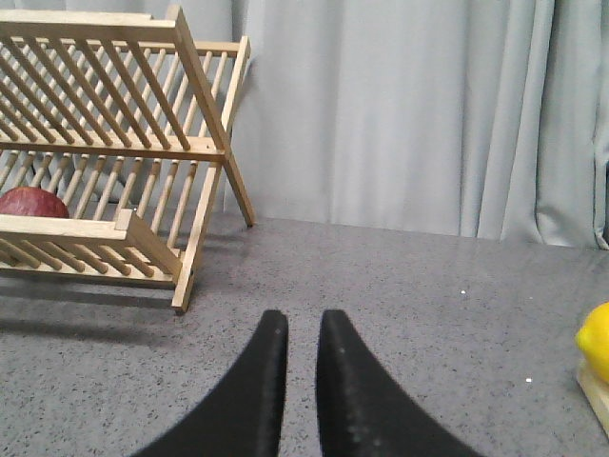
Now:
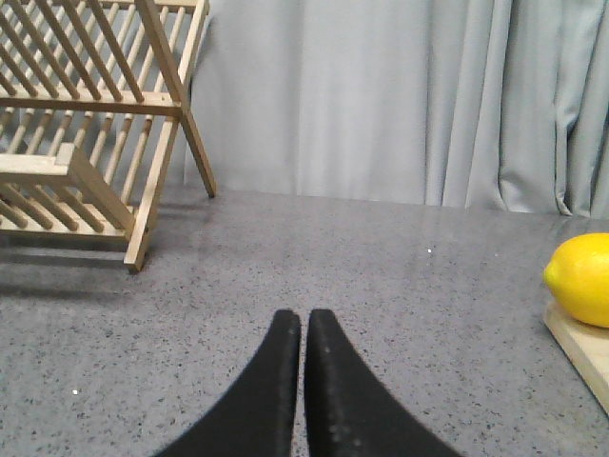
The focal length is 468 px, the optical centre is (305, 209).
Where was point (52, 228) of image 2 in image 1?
[107, 273]
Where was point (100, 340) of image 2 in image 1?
[152, 388]
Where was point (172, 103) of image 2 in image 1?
[216, 151]
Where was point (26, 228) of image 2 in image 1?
[83, 272]
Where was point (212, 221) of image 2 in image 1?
[251, 255]
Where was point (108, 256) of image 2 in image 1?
[156, 294]
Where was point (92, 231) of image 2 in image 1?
[143, 276]
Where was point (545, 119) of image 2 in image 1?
[584, 157]
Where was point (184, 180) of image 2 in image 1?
[223, 207]
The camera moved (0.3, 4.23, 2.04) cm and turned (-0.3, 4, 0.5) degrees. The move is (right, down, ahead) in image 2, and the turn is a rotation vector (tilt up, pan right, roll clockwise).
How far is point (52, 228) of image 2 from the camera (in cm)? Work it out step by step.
Match in image 1: (107, 273)
Lens distortion: small
Without the rotation = (107, 273) rotated by (0.3, -4, -0.5) degrees = (68, 274)
Shift in y = 274 - 228 = 46 px
Pixels from centre = 274 - 209 = 65 px
Depth = (focal length * move down - pixels from centre * move ahead) / shift = (468 * 4.23 - 65 * 2.04) / 46 = (1979.64 - 132.6) / 46 = 1847.04 / 46 = 40.2 cm
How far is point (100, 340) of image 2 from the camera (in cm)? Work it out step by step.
Match in image 1: (152, 388)
Lens distortion: small
Without the rotation = (152, 388) rotated by (0.3, -4, -0.5) degrees = (117, 391)
Shift in y = 391 - 340 = 51 px
Pixels from centre = 391 - 209 = 182 px
Depth = (focal length * move down - pixels from centre * move ahead) / shift = (468 * 4.23 - 182 * 2.04) / 51 = (1979.64 - 371.28) / 51 = 1608.36 / 51 = 31.5 cm
